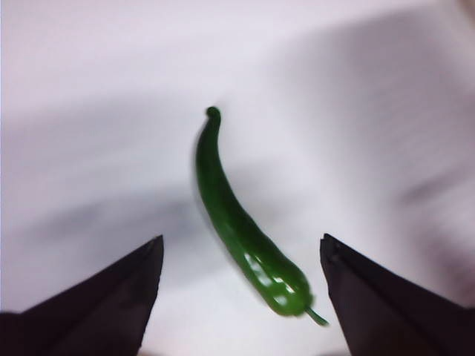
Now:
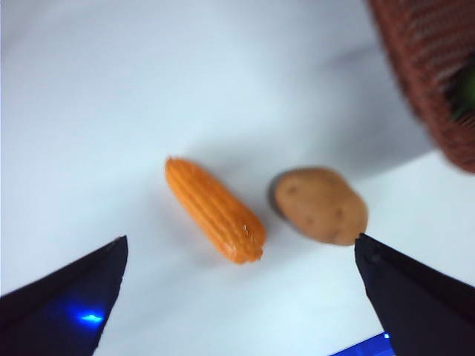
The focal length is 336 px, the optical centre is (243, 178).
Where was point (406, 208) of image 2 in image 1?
out of view
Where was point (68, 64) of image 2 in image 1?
out of view
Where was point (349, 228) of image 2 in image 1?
out of view
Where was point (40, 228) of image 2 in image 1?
out of view
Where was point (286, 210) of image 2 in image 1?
out of view
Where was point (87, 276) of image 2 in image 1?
on the gripper
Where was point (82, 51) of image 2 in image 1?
out of view
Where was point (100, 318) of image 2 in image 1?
on the gripper
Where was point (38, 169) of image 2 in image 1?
out of view
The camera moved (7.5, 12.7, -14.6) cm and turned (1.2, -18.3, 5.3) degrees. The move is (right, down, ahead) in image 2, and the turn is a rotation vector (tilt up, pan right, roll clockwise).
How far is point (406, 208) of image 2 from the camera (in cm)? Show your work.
Match in image 1: out of view, so can't triangulate
Depth: about 35.2 cm
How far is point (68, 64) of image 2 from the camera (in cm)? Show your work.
Match in image 1: out of view, so can't triangulate
Depth: about 42.3 cm
